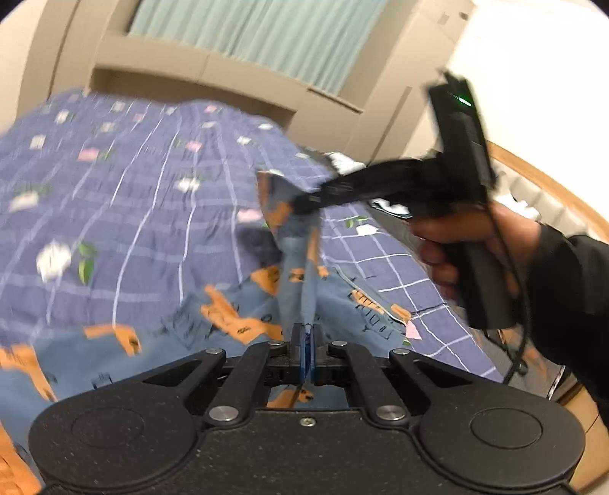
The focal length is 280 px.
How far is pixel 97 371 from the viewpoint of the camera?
15.7 cm

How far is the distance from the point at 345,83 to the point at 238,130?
5.501ft

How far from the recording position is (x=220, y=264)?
309 millimetres

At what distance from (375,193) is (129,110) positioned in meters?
1.005

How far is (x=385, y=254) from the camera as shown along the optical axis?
49.0 cm

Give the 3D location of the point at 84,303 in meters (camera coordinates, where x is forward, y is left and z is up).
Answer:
(0.195, 0.199, -0.036)

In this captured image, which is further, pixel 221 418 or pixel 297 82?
pixel 297 82

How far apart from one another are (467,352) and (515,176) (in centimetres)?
137.8

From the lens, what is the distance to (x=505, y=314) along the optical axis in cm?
16.4

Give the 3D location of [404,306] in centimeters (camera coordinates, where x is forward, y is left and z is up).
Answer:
(40.6, -14.4, -6.5)

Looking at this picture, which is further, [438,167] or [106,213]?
[106,213]

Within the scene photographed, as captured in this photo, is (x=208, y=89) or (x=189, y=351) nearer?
(x=189, y=351)

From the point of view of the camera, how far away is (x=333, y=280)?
1.215ft

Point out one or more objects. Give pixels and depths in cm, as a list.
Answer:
- purple checked bedspread (113,190): 34.8 cm
- pale green curtain (266,34): 160.3 cm
- beige headboard (198,64): 127.0 cm
- pants (236,304): 26.2 cm

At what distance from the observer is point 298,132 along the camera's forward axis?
70.64 inches

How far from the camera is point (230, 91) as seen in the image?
1.519 metres

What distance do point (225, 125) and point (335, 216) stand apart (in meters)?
0.595

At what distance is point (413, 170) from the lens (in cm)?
16.9
